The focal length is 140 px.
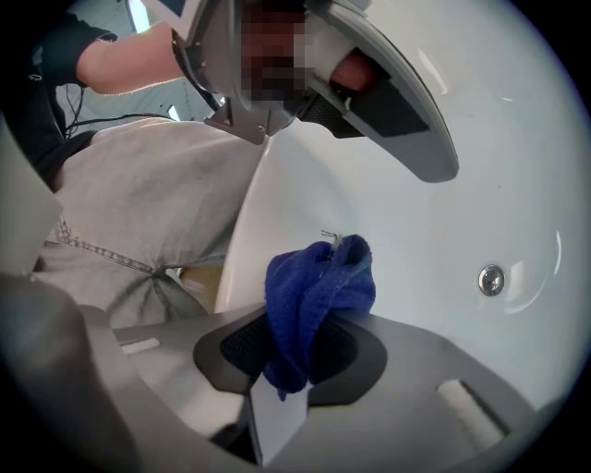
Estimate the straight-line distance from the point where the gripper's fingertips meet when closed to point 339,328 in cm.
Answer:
5.2

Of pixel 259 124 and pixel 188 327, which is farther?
pixel 259 124

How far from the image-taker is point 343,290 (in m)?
0.082

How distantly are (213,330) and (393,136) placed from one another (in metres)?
0.117

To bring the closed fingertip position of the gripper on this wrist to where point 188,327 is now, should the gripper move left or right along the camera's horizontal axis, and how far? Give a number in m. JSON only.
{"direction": "left", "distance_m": 0.046}

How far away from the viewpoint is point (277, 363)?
76 millimetres

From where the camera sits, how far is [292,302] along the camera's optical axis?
3.33 inches

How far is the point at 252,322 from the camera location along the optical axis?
7.0 cm

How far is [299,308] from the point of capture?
0.083 m

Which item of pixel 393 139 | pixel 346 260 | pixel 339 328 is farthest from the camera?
pixel 346 260

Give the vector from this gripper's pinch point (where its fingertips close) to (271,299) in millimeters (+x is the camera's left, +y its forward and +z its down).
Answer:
(9, -21, -11)

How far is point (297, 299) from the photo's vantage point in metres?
0.087

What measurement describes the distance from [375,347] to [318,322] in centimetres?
3.7

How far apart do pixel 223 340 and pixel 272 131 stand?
0.410ft

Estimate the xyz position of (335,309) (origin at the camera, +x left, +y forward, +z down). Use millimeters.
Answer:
(-25, 81, 48)

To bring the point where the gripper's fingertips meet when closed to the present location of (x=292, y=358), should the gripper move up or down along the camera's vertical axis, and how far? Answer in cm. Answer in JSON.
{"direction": "down", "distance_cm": 2.6}

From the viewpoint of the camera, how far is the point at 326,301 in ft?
0.252

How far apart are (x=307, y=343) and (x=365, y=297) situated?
5.1cm

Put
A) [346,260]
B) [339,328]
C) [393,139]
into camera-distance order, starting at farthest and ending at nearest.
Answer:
[346,260] > [339,328] > [393,139]

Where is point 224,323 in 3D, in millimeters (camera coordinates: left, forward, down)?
(37, 61, 47)

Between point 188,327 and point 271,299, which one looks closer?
point 188,327

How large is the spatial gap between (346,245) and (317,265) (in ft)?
0.087

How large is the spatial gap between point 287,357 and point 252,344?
0.025 meters

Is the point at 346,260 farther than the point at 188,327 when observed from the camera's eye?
Yes

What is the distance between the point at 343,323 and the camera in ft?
0.218

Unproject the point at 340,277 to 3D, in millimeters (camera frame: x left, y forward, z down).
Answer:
(-27, 81, 26)

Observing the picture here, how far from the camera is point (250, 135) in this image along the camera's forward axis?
94 mm
